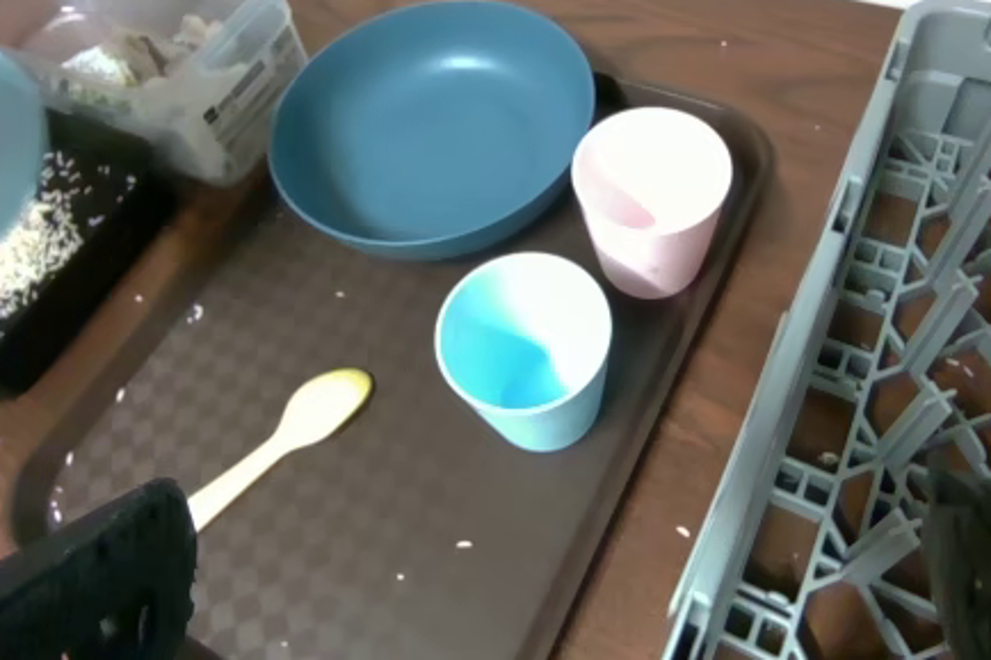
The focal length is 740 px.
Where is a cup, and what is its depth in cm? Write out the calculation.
Pixel: (654, 161)
Endpoints: (588, 223), (731, 175)
Span in the image = sqrt((731 - 588)**2 + (223 - 175)**2) = 151 px
True span ~ 7.1 cm
Distance = focal length * true span / span in the image = 740 * 7.1 / 151 = 34.8 cm
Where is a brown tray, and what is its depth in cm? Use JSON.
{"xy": [409, 485], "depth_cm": 37.3}
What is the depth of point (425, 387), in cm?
40.2
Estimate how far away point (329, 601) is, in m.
0.347
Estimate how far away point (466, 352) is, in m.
0.339
